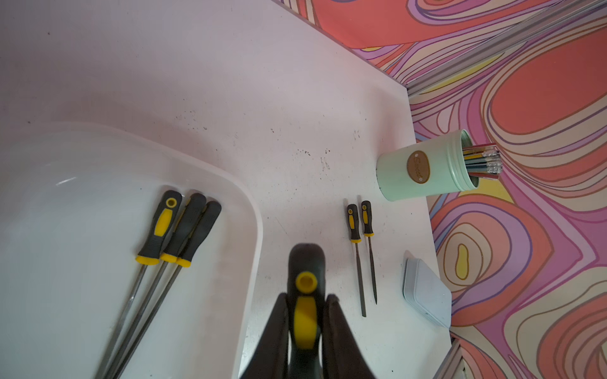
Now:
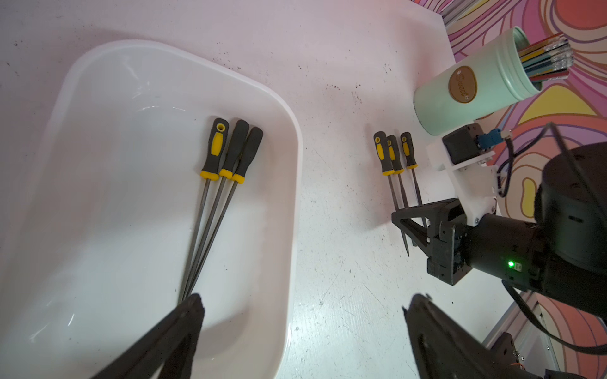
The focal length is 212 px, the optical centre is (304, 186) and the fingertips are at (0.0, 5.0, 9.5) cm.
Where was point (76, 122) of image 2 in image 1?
out of view
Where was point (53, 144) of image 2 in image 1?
out of view
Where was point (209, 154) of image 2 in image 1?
[151, 234]
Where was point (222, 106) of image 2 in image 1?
[176, 178]
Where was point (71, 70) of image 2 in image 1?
out of view
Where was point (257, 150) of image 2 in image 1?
[211, 228]
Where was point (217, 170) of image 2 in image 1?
[159, 254]
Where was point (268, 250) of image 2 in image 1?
[208, 345]
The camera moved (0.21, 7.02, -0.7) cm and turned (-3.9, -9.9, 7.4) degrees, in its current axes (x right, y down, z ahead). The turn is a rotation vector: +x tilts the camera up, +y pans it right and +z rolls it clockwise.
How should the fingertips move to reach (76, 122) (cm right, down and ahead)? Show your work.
Match in image 1: out of view, so can't triangulate
Depth by eye ≈ 13.8 cm
Right of the camera ≈ -14.9 cm
Down from the camera ≈ -3.9 cm
Offset = (right, down, depth) − fingertips = (-14.9, -3.9, 13.8) − (0.0, 5.0, 9.5) = (-14.9, -8.9, 4.3) cm
Between the fingers? no
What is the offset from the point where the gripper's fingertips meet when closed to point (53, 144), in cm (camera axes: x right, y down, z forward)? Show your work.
Match in image 1: out of view, so can't triangulate
Depth by eye ≈ 12.0 cm
Right of the camera = (x − centre x) × depth / focal length = (53 − 304) × 12.0 / 212 = -14.2 cm
Down from the camera = (y − centre y) × depth / focal length = (144 − 186) × 12.0 / 212 = -2.4 cm
Offset = (right, down, depth) − fingertips = (-14.2, -2.4, 12.0) − (0.0, 5.0, 9.5) = (-14.2, -7.4, 2.5) cm
Between the fingers? no
